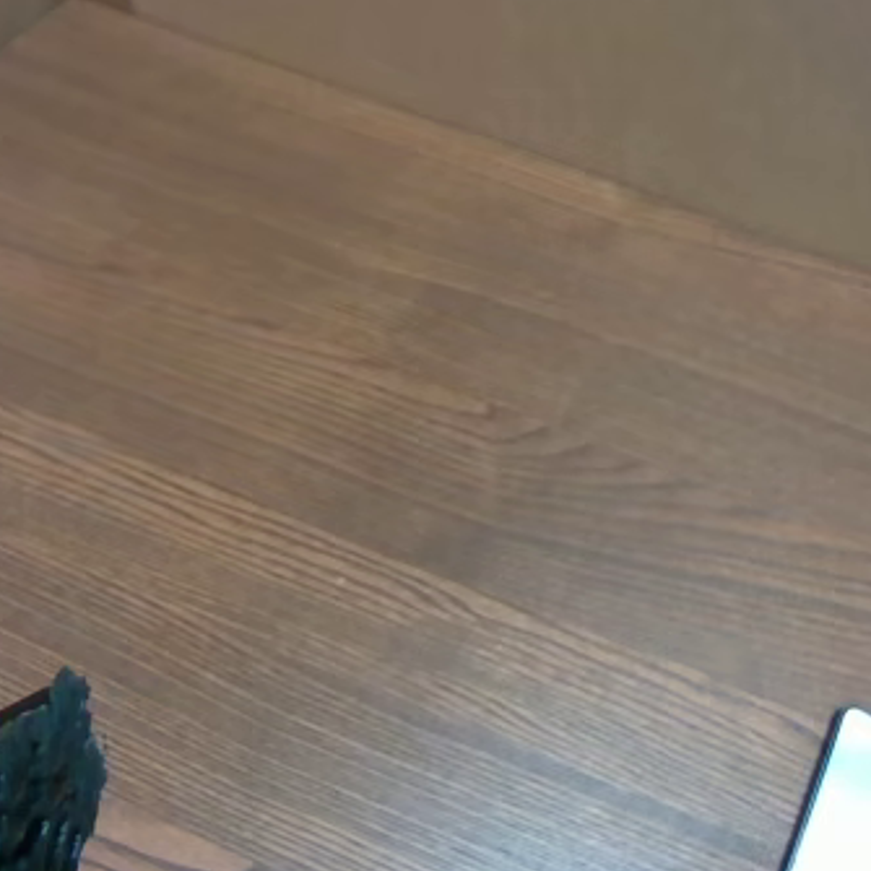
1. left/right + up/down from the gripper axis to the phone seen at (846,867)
Translate 166 mm right and 292 mm down.
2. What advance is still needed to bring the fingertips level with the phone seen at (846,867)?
203 mm from the fingertips.
